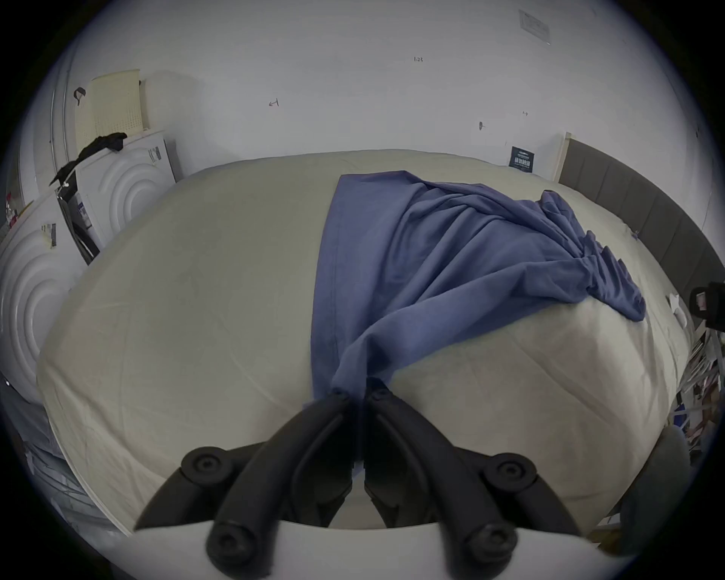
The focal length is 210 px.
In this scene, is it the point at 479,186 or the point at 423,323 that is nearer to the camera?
the point at 423,323

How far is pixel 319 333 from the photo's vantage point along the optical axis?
6.39 inches

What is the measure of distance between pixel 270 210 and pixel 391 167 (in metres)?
0.36

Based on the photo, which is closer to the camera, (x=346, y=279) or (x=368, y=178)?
(x=346, y=279)

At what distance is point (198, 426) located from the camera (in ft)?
0.34

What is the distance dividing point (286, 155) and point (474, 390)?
43.61 inches

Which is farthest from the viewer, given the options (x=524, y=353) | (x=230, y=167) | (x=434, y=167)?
(x=230, y=167)

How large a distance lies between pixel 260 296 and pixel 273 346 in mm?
59

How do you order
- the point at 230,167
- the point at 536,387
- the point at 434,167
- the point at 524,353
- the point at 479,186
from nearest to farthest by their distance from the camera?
the point at 536,387 < the point at 524,353 < the point at 479,186 < the point at 434,167 < the point at 230,167

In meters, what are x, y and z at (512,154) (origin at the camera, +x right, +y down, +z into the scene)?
(0.809, -0.741, 0.818)

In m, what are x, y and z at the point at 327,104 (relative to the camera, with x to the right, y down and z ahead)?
(-0.153, -0.817, 0.696)

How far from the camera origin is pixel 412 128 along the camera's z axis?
2.556ft

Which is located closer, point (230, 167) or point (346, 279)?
point (346, 279)

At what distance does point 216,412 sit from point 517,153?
1441mm

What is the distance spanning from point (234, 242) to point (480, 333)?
311 millimetres

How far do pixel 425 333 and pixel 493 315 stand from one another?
0.251ft

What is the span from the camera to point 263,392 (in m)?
0.13

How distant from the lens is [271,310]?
178mm

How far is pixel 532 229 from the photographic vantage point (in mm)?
265

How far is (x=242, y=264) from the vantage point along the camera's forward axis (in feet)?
0.73

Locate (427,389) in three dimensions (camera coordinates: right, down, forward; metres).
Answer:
(0.044, 0.068, 0.134)

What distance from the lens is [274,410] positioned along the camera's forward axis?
0.12 meters

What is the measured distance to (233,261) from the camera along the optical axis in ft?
0.74
